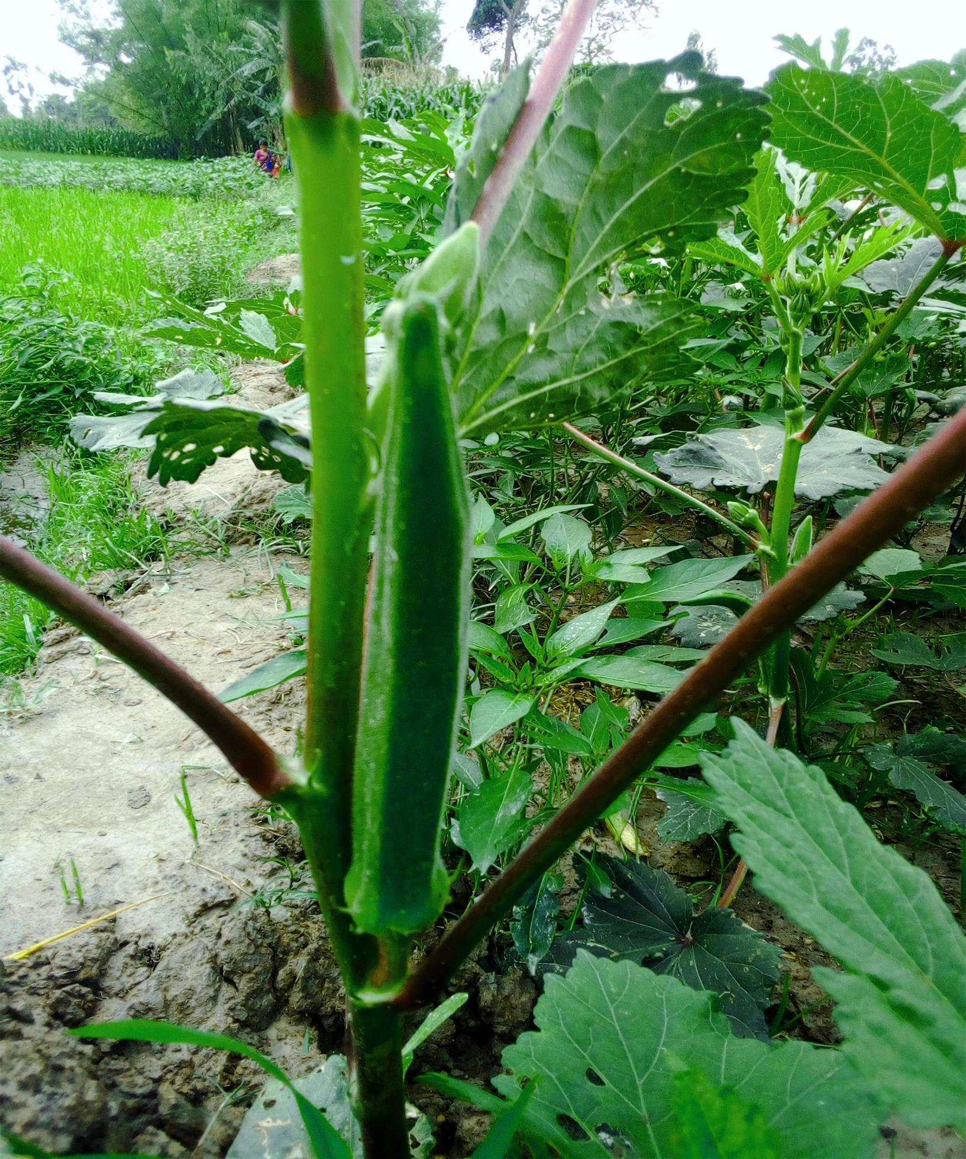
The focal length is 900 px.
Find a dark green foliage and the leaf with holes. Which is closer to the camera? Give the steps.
Dark green foliage: at (674, 939), depth ≈ 39.8 cm
Leaf with holes: at (589, 227), depth ≈ 26.2 cm
Compare the depths: 26.2 < 39.8
Answer: leaf with holes
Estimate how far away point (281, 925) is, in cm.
41.4
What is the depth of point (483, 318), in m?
0.255
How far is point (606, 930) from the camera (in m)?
0.400
